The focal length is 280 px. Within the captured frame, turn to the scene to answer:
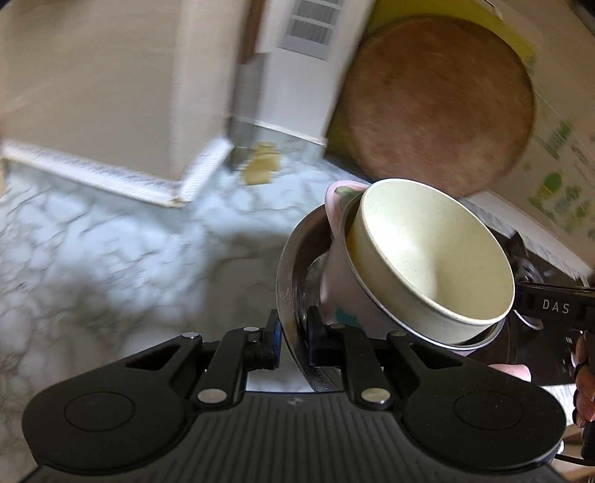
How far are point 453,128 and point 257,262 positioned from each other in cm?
39.3

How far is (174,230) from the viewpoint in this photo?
1.039ft

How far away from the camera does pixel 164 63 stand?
0.18 m

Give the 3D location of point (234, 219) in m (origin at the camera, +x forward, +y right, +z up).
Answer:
(0.371, -0.080, 0.038)

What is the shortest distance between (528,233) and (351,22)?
776mm

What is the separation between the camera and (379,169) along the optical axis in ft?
1.60

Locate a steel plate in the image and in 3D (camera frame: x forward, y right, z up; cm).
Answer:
(288, 268), at (14.8, -0.3, -1.1)

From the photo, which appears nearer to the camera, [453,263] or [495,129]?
[453,263]

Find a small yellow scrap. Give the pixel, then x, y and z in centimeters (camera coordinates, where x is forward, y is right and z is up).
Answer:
[260, 167], at (43.7, -5.4, 12.9)

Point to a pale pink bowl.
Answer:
[337,282]

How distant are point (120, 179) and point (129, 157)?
3.5cm

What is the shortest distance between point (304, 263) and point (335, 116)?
0.37 metres

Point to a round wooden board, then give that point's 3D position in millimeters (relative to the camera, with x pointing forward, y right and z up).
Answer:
(439, 112), at (375, 239, 224)

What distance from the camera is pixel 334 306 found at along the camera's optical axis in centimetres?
13.7

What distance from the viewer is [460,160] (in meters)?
0.44

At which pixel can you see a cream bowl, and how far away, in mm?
(435, 253), 176 mm

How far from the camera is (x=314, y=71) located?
0.38m

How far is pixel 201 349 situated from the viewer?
0.09 meters

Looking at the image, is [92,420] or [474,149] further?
[474,149]

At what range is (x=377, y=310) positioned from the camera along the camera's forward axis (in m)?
0.12

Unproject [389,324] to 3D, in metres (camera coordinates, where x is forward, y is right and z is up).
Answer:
(0.118, 0.043, -0.035)

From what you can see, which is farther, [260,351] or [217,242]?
[217,242]
